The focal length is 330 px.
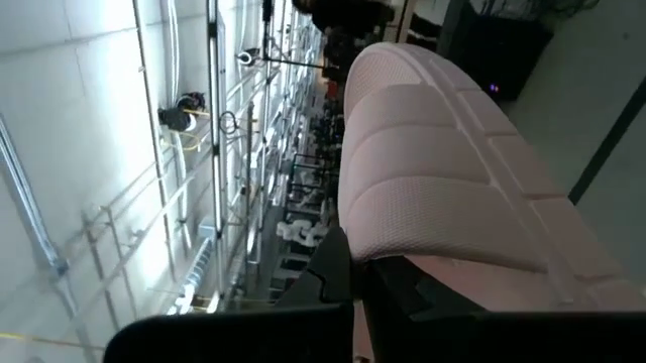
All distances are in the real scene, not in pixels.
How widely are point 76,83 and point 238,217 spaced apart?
316.1cm

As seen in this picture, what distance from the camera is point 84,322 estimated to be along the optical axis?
293.6 cm

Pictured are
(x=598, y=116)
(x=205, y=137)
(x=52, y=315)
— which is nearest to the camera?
(x=598, y=116)

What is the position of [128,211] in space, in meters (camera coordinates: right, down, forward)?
(-2.060, 0.278, 3.392)

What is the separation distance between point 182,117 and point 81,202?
1.475 metres

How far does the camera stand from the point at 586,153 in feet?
5.161

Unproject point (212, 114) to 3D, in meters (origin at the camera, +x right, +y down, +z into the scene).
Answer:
(-1.376, -0.854, 3.961)

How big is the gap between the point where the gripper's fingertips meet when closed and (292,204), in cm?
535.2

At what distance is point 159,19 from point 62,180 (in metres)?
1.793

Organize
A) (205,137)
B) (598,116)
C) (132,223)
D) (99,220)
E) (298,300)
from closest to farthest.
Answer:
(298,300), (598,116), (99,220), (132,223), (205,137)

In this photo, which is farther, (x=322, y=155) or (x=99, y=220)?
(x=322, y=155)

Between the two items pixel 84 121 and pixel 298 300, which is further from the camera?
pixel 84 121

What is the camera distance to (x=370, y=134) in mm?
118

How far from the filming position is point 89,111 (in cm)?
258.0

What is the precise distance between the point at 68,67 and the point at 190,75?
160.8 centimetres

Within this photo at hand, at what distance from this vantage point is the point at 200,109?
12.765 ft

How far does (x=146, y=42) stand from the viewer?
3041mm

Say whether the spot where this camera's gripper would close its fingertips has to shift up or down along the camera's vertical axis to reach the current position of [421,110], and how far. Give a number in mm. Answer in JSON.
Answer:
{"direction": "up", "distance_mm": 46}

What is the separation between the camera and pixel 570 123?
1.704 metres

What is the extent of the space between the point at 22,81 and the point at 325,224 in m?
2.893

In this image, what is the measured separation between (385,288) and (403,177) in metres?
0.038

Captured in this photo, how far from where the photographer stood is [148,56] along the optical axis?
312.5cm

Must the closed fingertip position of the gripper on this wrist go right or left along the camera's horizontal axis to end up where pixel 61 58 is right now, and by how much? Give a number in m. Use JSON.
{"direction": "left", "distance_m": 1.831}

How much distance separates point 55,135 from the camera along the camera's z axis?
2.292m

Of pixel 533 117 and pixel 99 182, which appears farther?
pixel 99 182

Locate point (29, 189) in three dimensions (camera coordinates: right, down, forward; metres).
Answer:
(-1.909, 0.028, 2.084)

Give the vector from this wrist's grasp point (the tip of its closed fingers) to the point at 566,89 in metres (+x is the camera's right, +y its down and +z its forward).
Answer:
(1.314, -0.544, 1.665)
